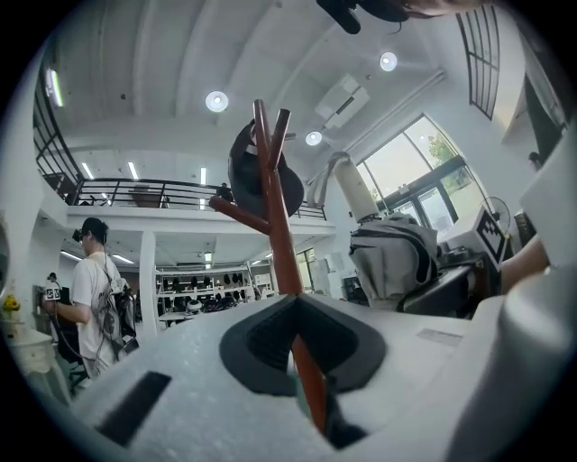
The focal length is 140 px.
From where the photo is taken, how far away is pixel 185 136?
303.9 centimetres

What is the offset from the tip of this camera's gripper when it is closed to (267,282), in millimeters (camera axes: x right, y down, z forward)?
(-1082, 2336, 5693)

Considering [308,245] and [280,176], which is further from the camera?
[308,245]

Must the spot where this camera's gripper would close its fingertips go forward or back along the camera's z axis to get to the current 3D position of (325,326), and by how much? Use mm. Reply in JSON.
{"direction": "back", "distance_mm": 37}

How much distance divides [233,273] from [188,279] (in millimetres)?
1076

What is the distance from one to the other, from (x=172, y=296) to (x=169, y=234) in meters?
1.324

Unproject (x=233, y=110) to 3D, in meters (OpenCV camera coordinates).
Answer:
(-1.696, -3.470, 3.029)

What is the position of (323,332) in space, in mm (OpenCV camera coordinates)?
(20, 66, 74)

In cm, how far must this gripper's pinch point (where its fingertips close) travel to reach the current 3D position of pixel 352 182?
14.5

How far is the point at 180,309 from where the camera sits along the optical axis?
2.158 metres

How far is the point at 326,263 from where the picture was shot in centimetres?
472.3

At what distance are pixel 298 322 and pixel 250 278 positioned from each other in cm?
304.9

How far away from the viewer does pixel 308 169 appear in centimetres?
542.3

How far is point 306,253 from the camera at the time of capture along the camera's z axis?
18.722 feet

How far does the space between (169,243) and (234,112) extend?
4.066 metres

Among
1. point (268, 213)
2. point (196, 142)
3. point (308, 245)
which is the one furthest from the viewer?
point (308, 245)

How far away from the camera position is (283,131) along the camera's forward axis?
0.599 ft

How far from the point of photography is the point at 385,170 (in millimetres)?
3623

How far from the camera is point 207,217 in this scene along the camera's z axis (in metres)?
2.704

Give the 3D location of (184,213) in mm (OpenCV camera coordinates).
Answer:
(-2259, -342, 2435)

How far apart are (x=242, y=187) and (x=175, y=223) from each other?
3114mm

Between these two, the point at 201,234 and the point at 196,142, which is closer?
the point at 201,234

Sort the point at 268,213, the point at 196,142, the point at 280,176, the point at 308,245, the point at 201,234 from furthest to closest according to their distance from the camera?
the point at 308,245, the point at 196,142, the point at 201,234, the point at 280,176, the point at 268,213

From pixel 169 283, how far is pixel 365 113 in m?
7.236

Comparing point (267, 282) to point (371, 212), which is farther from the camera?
point (267, 282)

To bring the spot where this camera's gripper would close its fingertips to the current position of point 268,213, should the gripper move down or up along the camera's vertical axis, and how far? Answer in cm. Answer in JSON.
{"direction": "up", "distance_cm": 7.7}

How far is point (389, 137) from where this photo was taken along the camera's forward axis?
128.88 inches
